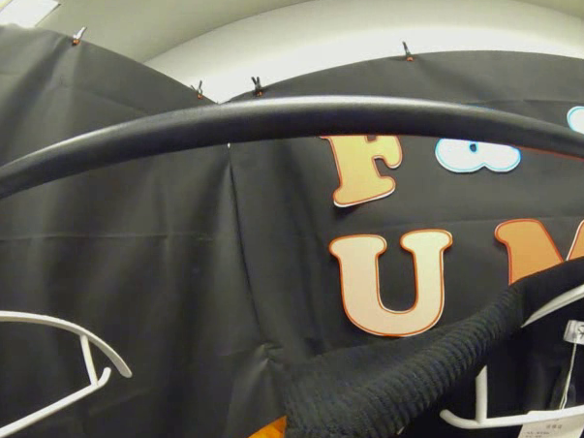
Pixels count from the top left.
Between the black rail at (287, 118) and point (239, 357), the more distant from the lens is point (239, 357).
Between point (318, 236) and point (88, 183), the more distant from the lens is point (318, 236).
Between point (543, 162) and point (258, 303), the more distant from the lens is point (258, 303).
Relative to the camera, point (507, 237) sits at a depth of 63.6 cm.
